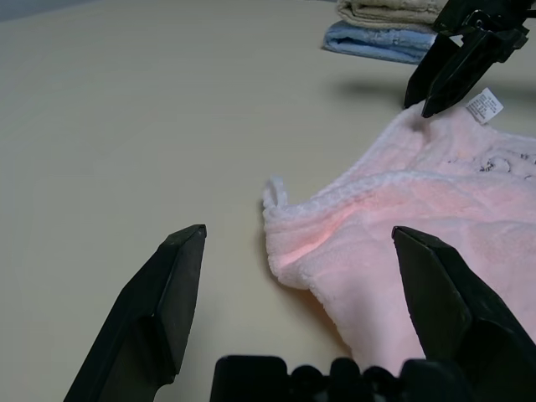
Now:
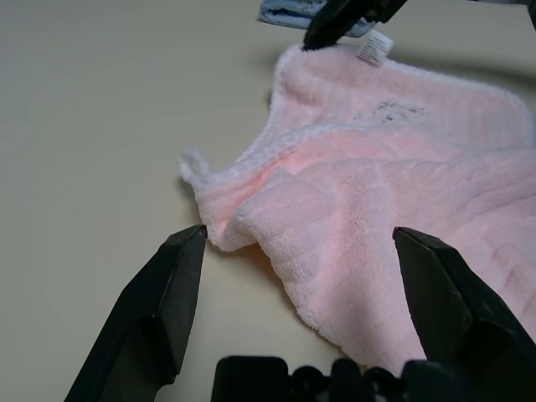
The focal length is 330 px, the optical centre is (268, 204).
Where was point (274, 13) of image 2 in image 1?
[338, 42]
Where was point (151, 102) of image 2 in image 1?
[218, 135]
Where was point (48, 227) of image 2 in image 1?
[121, 261]
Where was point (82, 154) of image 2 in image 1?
[154, 187]
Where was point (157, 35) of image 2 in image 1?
[224, 65]
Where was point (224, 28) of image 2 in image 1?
[289, 58]
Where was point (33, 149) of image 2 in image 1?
[111, 180]
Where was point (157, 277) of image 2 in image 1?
on the gripper
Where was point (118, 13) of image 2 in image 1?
[190, 44]
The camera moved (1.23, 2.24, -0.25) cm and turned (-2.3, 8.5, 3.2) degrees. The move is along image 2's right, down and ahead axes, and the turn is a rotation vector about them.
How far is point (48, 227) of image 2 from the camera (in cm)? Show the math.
Match in image 1: (121, 261)
Lens distortion: small
Without the rotation = (121, 261) rotated by (2.3, -8.5, -3.2) degrees = (62, 262)
Disparity in y = 262 - 227 = 35 px
Pixels from centre = 262 - 204 = 58 px
Depth = (focal length · move down - pixels from centre · move ahead) / disparity = (330 · 2.24 - 58 · (-0.25)) / 35 = (739.2 - (-14.5)) / 35 = 753.7 / 35 = 21.5 cm
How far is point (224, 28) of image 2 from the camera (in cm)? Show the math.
Match in image 1: (289, 58)
Lens distortion: small
Without the rotation = (289, 58) rotated by (2.3, -8.5, -3.2) degrees = (231, 42)
Disparity in y = 42 - 28 = 14 px
Pixels from centre = 42 - 204 = -162 px
Depth = (focal length · move down - pixels from centre · move ahead) / disparity = (330 · 2.24 - (-162) · (-0.25)) / 14 = (739.2 - 40.5) / 14 = 698.7 / 14 = 49.9 cm
